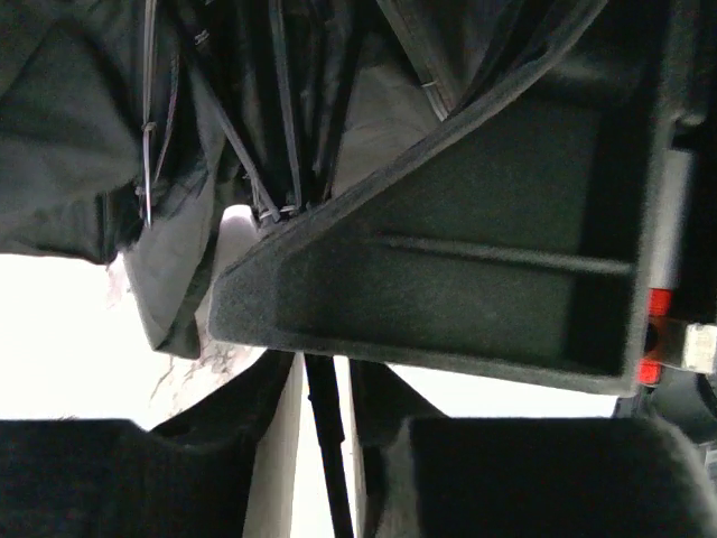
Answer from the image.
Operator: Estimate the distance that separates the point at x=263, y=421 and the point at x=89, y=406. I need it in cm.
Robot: Roughly 34.2 centimetres
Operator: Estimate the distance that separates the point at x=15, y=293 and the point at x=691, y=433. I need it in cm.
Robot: Roughly 58.9 centimetres
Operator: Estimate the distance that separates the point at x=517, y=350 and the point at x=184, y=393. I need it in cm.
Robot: Roughly 33.3 centimetres
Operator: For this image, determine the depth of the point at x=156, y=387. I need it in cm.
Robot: Roughly 37.0 centimetres
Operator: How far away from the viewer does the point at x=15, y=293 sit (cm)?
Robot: Roughly 38.2 centimetres
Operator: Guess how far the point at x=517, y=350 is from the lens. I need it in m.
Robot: Roughly 0.094 metres
